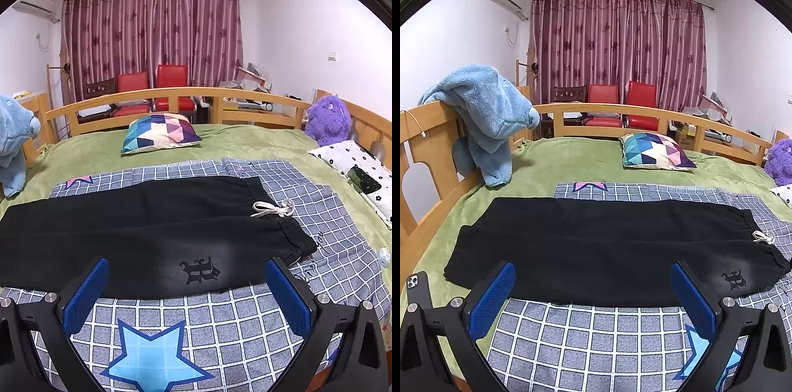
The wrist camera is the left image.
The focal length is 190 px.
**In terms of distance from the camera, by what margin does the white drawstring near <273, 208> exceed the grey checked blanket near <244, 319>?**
19.2 cm

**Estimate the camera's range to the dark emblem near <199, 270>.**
32.4 cm

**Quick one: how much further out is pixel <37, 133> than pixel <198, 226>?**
15.9 cm

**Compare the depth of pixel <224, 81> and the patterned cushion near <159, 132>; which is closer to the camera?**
the patterned cushion near <159, 132>

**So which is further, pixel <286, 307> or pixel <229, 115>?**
pixel <229, 115>

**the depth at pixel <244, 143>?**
90.8 cm

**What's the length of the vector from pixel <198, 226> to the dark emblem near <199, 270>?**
9.8 cm

